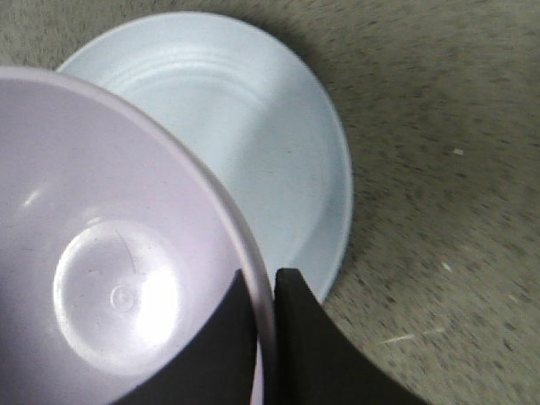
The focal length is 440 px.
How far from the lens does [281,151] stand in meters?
0.268

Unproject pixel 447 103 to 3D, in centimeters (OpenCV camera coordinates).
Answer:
(10.3, -5.7, 25.6)

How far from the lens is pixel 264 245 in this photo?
26.3 centimetres

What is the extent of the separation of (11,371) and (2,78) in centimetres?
9.9

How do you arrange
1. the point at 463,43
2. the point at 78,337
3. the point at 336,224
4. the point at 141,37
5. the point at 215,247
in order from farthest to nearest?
the point at 141,37, the point at 463,43, the point at 336,224, the point at 78,337, the point at 215,247

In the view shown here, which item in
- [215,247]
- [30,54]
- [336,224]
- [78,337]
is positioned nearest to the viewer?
[215,247]

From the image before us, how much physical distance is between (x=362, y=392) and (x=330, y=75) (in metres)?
0.237

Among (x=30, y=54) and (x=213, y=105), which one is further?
(x=30, y=54)

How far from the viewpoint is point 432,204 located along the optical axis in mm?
249

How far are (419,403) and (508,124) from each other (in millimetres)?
226

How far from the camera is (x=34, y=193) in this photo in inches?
6.00

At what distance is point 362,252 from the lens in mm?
254

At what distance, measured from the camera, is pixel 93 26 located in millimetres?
324

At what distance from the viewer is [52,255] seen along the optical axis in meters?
0.160

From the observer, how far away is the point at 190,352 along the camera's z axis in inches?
3.04

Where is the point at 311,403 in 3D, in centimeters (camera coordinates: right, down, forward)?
(0.6, 2.8, 6.2)

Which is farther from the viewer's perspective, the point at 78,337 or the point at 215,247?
the point at 78,337

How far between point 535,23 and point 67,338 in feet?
0.934

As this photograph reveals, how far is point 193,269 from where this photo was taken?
0.149 metres

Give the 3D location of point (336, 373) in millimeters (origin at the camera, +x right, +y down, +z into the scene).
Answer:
(11, 27, 71)

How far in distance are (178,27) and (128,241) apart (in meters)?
0.176

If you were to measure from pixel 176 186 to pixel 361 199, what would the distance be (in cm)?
14.7
